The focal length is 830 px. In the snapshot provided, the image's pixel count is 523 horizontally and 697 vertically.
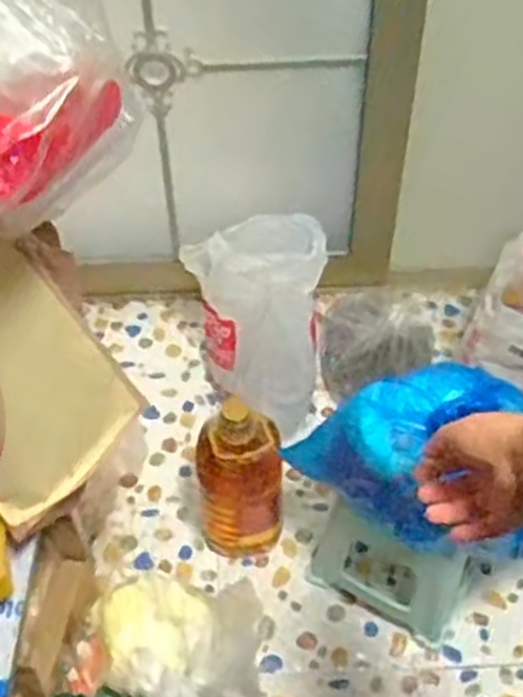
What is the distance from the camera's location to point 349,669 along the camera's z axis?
1294 millimetres

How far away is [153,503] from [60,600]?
343 mm

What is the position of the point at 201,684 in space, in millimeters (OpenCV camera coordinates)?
(-73, 407, 1030)

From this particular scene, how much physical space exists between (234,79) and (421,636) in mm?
1010

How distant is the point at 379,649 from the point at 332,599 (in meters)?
0.103

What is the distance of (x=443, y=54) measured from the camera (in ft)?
5.075

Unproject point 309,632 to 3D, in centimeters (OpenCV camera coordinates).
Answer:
(7.6, 44.3, 132.4)

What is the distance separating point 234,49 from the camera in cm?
137.3

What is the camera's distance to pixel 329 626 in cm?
133.4

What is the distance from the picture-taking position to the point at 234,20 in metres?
1.344

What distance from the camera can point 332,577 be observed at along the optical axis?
53.92 inches

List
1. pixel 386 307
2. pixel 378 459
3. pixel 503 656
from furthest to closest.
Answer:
1. pixel 386 307
2. pixel 503 656
3. pixel 378 459

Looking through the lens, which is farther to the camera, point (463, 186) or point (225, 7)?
point (463, 186)

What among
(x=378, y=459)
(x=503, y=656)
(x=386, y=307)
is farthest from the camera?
(x=386, y=307)

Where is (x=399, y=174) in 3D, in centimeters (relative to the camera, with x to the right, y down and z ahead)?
(30.5, -38.4, 182.6)

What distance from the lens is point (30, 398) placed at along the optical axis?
3.099 ft

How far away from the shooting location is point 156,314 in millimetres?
1739

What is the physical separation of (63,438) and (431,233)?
4.033 ft

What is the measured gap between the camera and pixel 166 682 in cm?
99.8

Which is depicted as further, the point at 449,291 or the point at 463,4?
the point at 449,291

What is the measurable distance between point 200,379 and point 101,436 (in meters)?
0.650

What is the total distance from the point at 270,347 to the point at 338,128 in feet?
1.505

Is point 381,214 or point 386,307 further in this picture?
point 381,214
